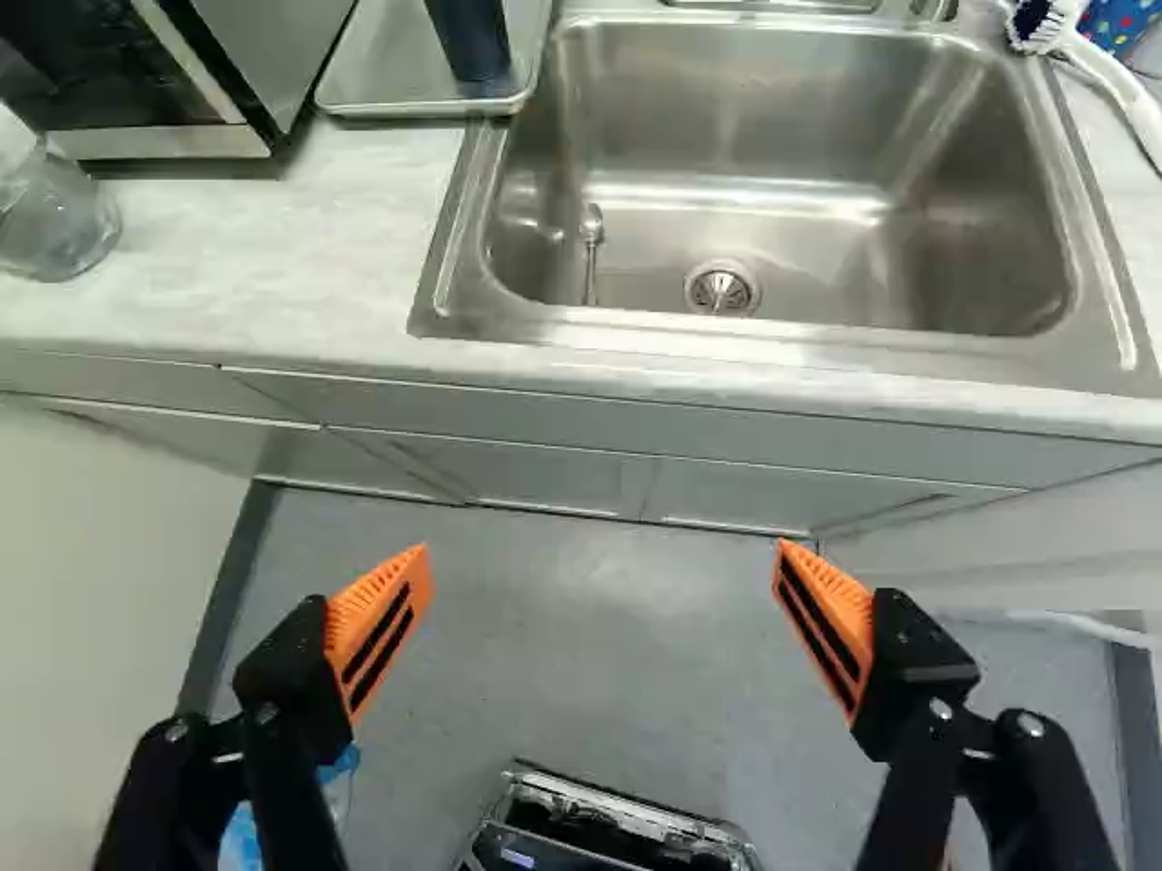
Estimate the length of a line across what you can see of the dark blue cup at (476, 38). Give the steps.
Physical span ≈ 6.9 cm
Edges: (442, 43), (507, 35)
Apparent span = sqrt((507 - 442)^2 + (43 - 35)^2) = 65 px
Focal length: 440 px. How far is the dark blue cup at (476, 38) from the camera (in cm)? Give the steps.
Distance from the camera = focal length * physical span / apparent span = 440 * 6.9 / 65 = 46.7 cm
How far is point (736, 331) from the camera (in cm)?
37.0
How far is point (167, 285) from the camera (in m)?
0.421
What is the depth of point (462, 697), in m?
1.069
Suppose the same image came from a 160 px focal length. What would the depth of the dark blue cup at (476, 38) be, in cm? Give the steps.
Distance from the camera = focal length * physical span / apparent span = 160 * 6.9 / 65 = 17.0 cm
